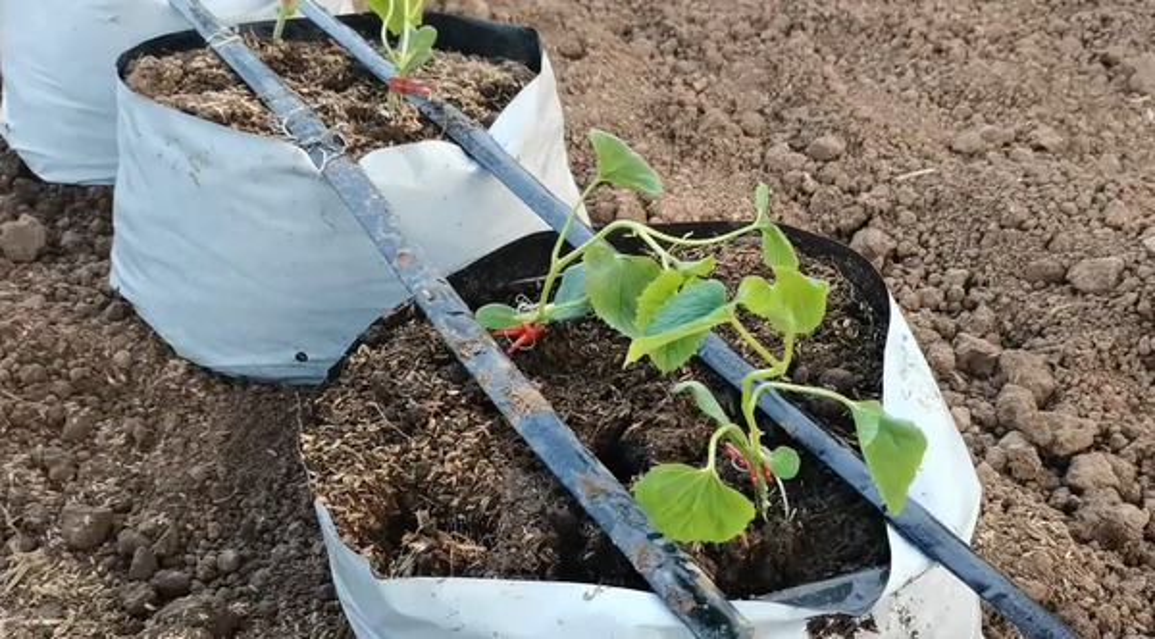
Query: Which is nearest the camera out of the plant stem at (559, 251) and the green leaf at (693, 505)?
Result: the green leaf
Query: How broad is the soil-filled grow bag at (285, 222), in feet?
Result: 1.3 feet
